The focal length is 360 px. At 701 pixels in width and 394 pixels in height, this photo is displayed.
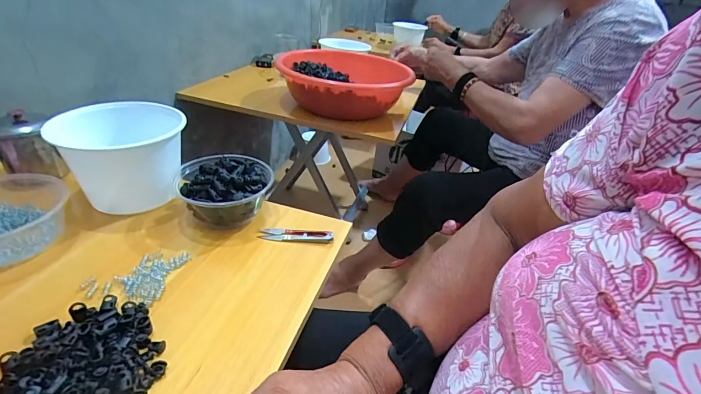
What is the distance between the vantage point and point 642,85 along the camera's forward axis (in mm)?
218

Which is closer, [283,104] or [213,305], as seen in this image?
[213,305]

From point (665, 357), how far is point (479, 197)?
2.631ft

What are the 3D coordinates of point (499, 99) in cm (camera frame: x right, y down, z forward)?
(33.0, -21.7, 80.2)

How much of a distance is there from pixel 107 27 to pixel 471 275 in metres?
0.83

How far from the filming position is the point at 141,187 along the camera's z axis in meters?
0.52

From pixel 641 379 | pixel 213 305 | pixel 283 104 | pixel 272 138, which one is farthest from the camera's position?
pixel 272 138

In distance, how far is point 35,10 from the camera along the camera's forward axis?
1.989 ft

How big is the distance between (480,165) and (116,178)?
1039mm

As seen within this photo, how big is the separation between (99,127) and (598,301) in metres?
0.58

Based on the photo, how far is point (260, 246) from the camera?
48.8cm

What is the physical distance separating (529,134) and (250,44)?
887 mm

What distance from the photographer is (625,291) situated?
6.35 inches

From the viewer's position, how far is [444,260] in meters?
0.34

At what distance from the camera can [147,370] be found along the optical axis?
0.33 m

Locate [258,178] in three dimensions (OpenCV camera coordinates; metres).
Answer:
(-0.131, -0.026, 0.515)

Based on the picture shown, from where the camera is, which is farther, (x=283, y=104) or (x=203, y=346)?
(x=283, y=104)

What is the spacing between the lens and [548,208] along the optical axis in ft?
0.90

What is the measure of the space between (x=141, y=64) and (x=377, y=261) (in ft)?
2.58

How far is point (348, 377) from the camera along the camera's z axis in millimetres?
287

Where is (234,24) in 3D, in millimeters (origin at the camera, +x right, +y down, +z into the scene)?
(-341, -506, 1064)

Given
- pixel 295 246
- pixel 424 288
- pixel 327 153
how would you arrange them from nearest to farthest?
1. pixel 424 288
2. pixel 295 246
3. pixel 327 153

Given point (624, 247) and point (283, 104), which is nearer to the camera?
point (624, 247)
